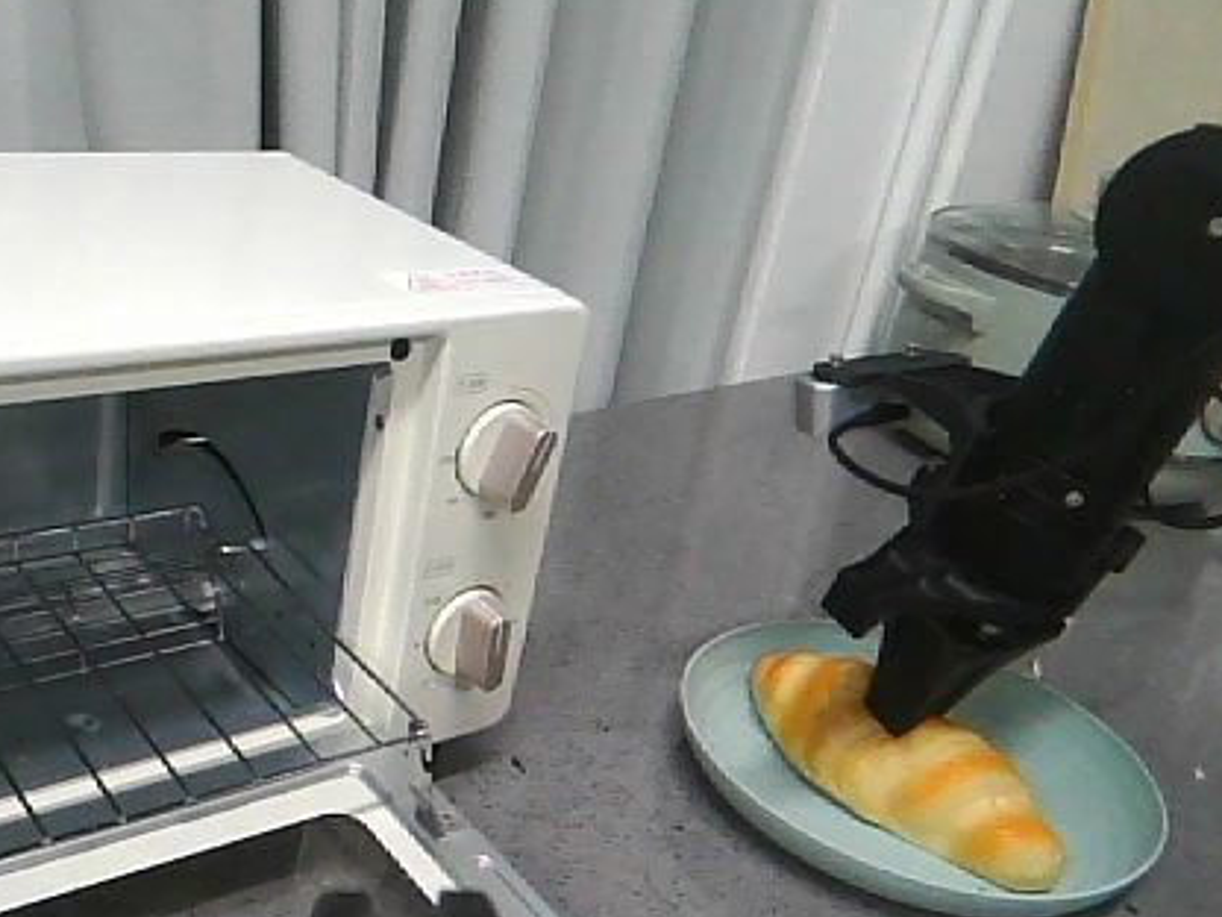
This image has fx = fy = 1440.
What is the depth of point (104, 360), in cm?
39.6
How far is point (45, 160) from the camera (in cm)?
56.1
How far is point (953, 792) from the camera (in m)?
0.577
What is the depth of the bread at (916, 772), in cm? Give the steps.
Actual span ≈ 15.0 cm
Edges: (753, 668), (1062, 865)
Span in the image = sqrt((1062 - 753)^2 + (865 - 668)^2) = 366 px
Distance from the camera = focal length * actual span / span in the image = 1440 * 15.0 / 366 = 59.0 cm
